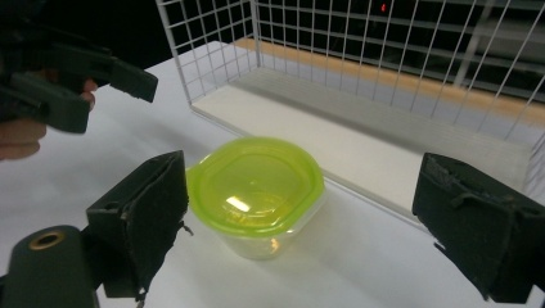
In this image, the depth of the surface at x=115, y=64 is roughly 233 mm.
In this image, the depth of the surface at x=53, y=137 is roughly 392 mm.
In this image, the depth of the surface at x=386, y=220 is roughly 256 mm.
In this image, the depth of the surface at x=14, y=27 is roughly 203 mm.
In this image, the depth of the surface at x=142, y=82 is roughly 242 mm.
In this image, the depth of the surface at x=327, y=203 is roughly 276 mm.
